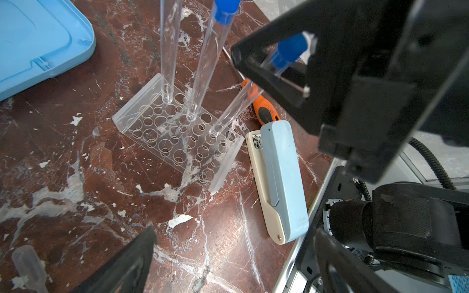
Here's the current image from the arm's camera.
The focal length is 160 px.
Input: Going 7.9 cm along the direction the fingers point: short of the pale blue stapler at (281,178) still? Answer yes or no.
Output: Yes.
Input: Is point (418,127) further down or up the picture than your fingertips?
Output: Up.
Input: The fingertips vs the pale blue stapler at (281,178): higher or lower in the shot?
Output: Lower.
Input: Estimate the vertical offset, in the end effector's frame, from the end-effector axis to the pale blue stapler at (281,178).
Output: Down 3.7 cm.
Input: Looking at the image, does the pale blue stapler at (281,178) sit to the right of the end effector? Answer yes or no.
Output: Yes.
